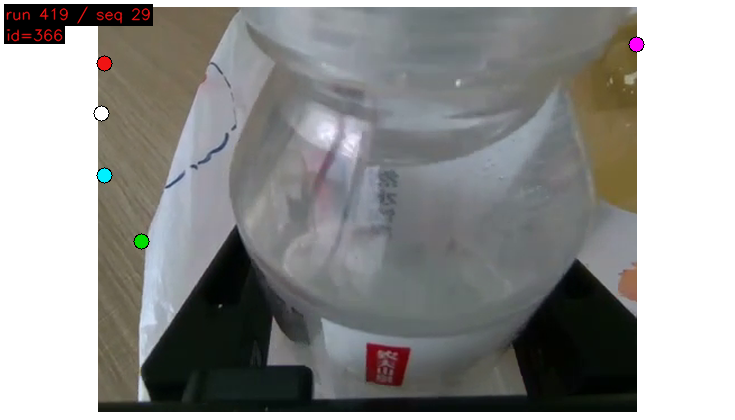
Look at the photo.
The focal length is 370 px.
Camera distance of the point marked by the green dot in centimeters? Around 23.0 cm.
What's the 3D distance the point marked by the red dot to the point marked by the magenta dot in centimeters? Approximately 42.0 cm.
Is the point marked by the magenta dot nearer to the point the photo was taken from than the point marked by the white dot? Yes.
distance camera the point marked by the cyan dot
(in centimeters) Around 26.2 cm.
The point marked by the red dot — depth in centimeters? The depth is 34.1 cm.
